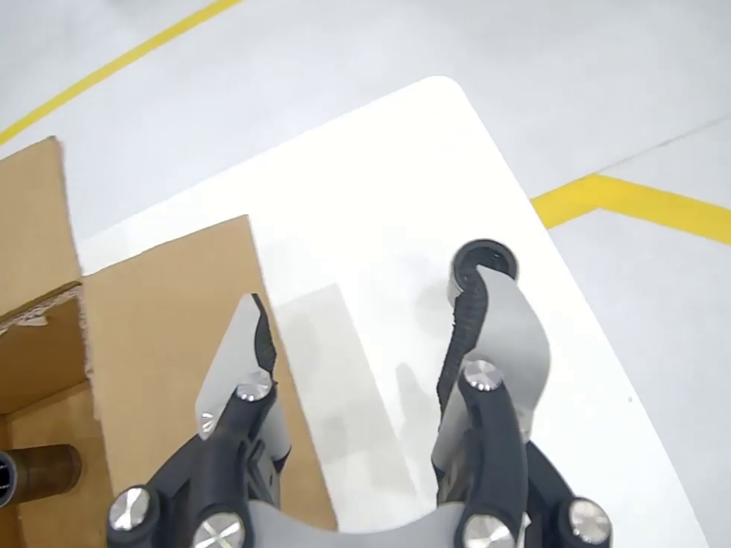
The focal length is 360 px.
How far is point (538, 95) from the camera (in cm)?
105.3
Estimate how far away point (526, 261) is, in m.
0.332
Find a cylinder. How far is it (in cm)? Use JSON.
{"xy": [31, 474], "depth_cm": 31.1}
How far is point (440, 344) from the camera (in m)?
0.333
